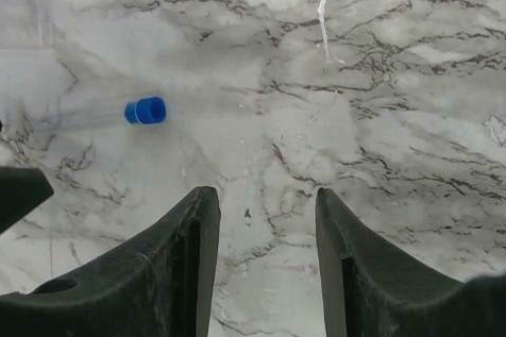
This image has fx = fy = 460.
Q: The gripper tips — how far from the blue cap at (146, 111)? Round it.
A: approx. 10 cm
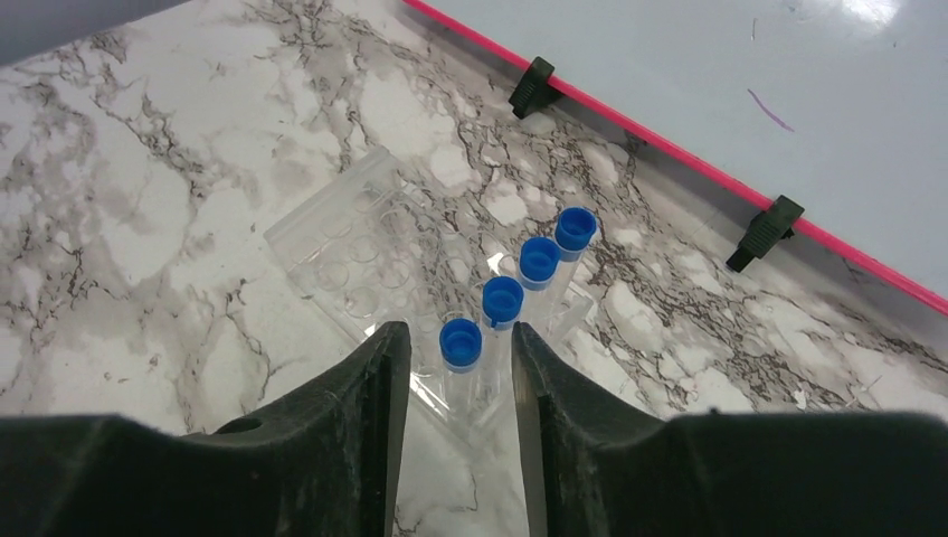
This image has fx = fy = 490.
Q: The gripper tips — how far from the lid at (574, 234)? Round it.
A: approx. 5 cm
